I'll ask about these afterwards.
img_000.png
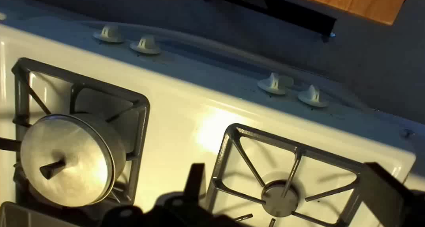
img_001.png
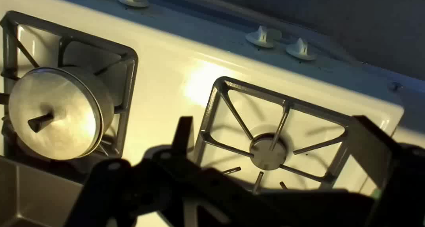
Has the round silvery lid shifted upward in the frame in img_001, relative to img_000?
yes
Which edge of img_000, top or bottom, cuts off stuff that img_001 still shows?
bottom
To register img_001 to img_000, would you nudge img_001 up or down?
down
